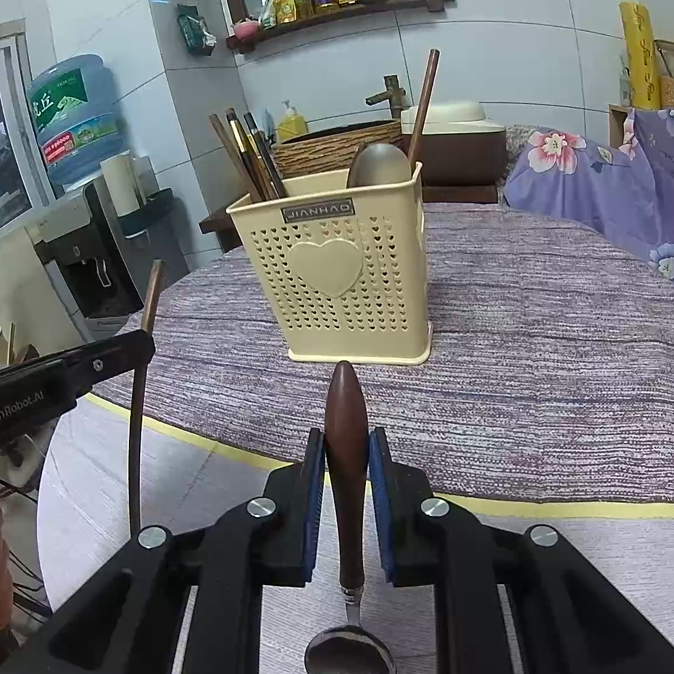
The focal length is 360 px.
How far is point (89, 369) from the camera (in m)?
0.125
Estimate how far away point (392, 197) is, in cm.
20.9
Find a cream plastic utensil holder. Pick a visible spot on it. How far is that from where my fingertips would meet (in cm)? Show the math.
Where the fingertips would meet: at (349, 447), depth ≈ 12.9 cm
Cream plastic utensil holder: at (337, 257), depth ≈ 24.8 cm
Ahead = object depth − fingertip depth = 24.8 − 12.9 = 11.9 cm
Right of the fingertips ≈ -0.8 cm
Down from the fingertips ≈ -10.1 cm
Total distance = √(ahead² + right² + down²) = √(11.9² + (-0.8)² + (-10.1)²) = 15.6 cm
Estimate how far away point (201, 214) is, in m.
0.964
